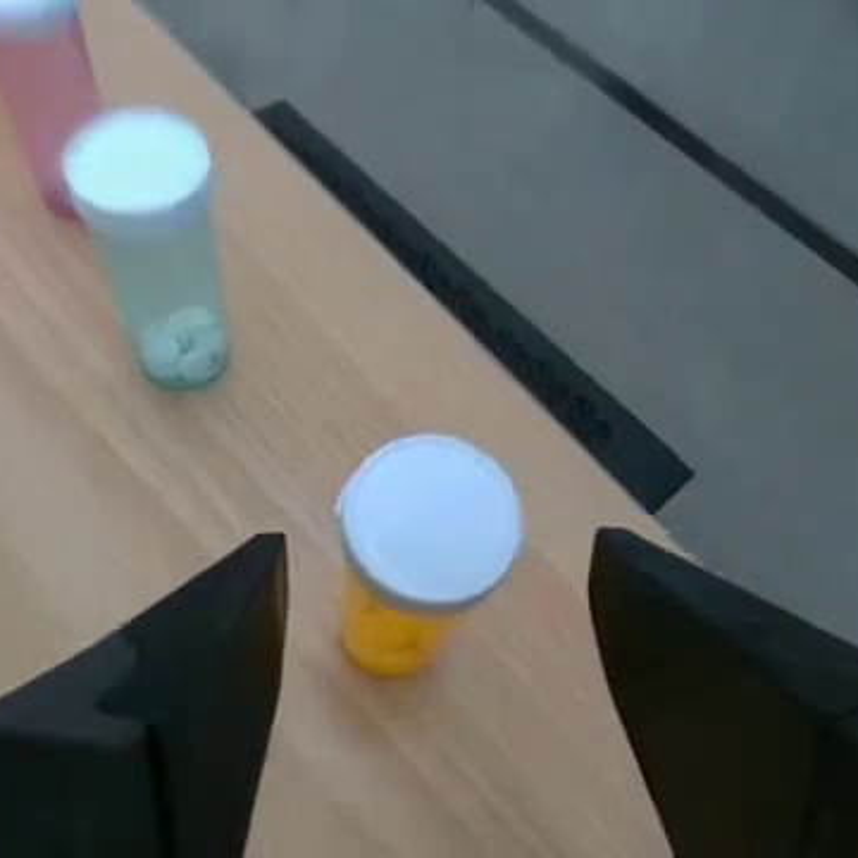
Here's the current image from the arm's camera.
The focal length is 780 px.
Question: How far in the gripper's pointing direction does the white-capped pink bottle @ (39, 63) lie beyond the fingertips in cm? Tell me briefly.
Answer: The white-capped pink bottle @ (39, 63): 9.4 centimetres.

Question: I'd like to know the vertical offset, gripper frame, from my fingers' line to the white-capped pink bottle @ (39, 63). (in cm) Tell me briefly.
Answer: Just 7.3 centimetres up.

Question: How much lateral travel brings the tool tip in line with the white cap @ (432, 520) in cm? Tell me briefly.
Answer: Maybe 0.2 centimetres left.

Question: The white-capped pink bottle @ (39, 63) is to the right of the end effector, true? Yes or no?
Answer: No

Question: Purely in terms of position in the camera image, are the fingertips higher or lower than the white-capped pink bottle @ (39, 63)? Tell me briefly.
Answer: In the camera image, the fingertips appear lower than the white-capped pink bottle @ (39, 63).

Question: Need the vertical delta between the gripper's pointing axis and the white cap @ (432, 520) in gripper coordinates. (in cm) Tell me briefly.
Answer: Should be 0.5 centimetres up.

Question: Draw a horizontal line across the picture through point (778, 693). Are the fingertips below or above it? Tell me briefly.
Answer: In the picture, the fingertips are above point (778, 693).

